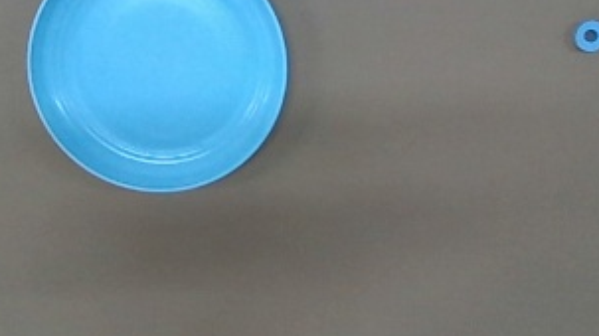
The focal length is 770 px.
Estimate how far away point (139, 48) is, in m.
0.602
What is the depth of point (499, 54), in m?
0.615
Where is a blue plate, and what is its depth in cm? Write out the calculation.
Pixel: (159, 54)
Endpoints: (28, 65), (285, 65)
Size in the image = 285 - 28 = 257 px
True size ≈ 19.7 cm
Distance = focal length * true size / size in the image = 770 * 19.7 / 257 = 59.0 cm
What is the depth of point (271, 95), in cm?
59.8
